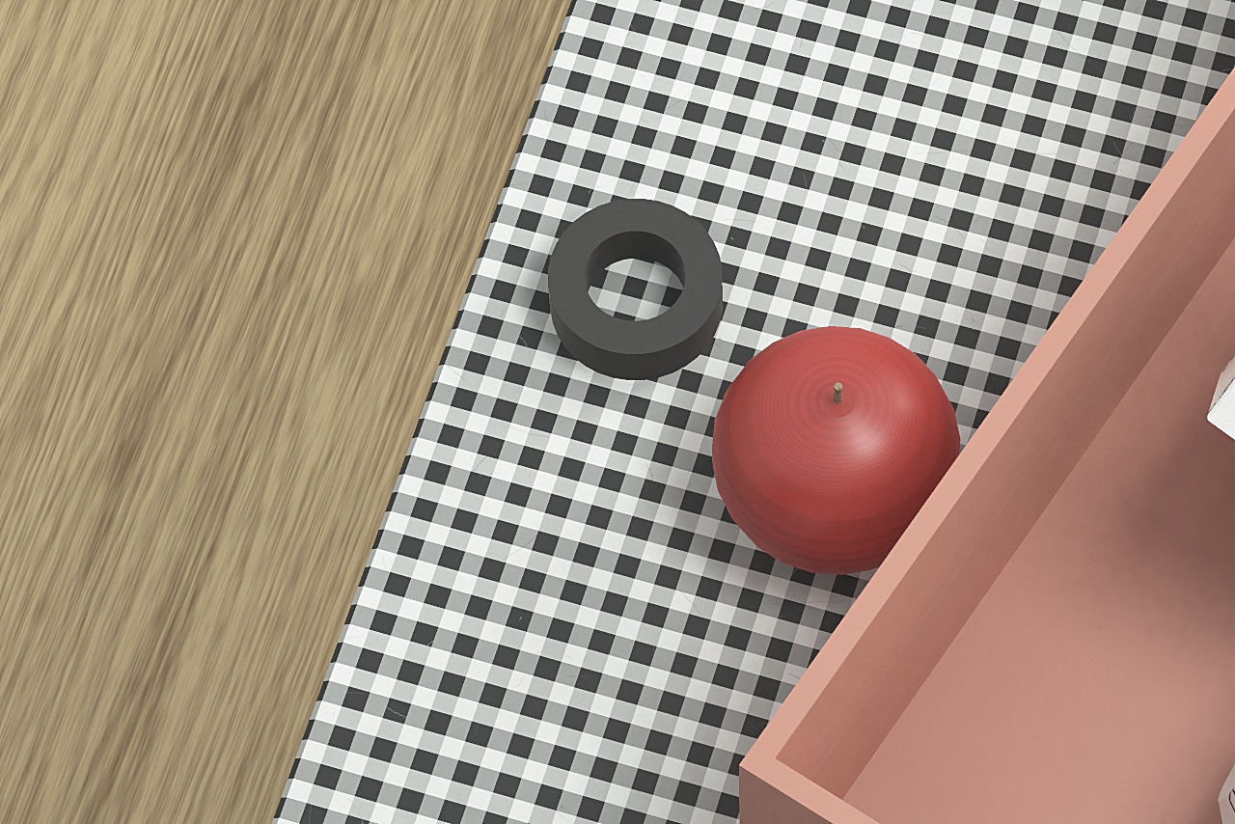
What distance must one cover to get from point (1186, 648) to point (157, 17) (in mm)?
937

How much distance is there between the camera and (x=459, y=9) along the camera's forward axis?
2.236m

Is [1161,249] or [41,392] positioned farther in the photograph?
[41,392]

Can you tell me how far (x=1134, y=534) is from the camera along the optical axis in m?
1.448

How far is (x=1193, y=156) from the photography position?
54.02 inches

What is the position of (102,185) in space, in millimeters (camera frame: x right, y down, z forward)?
(-243, -107, 2200)

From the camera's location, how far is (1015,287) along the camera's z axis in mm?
1490

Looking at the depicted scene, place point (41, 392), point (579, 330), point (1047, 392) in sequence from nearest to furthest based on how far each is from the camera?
point (1047, 392) → point (579, 330) → point (41, 392)

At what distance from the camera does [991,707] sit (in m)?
1.425

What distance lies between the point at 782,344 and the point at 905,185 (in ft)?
0.367

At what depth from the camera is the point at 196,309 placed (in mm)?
2171

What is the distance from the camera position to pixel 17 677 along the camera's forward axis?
2.094m

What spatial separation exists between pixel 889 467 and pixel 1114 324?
0.262 feet

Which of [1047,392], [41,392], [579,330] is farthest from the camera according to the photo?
[41,392]

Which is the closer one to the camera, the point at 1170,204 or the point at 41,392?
the point at 1170,204

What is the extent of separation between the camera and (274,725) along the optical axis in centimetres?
208.1

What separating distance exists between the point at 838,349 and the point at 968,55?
0.161 m

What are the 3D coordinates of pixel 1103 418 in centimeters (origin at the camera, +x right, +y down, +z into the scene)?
(15.2, 0.2, 145.8)

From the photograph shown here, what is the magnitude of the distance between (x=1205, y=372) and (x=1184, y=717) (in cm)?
11.7

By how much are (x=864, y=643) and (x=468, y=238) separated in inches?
34.98

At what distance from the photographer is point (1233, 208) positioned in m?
1.463

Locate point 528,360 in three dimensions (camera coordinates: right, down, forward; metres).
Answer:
(-0.028, -0.016, 1.483)
